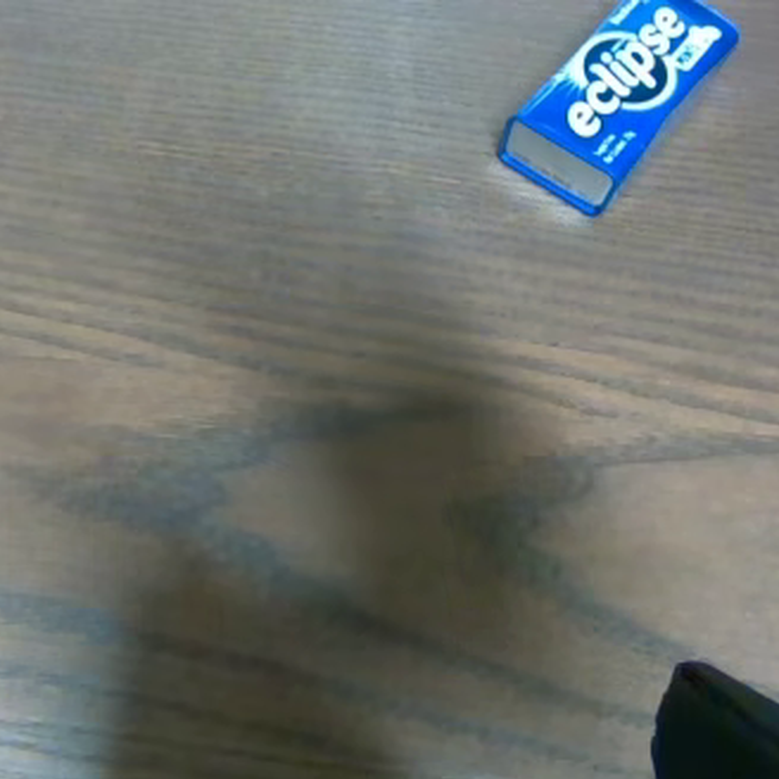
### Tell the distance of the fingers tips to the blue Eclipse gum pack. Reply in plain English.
The gap from the gripper tips to the blue Eclipse gum pack is around 196 millimeters.

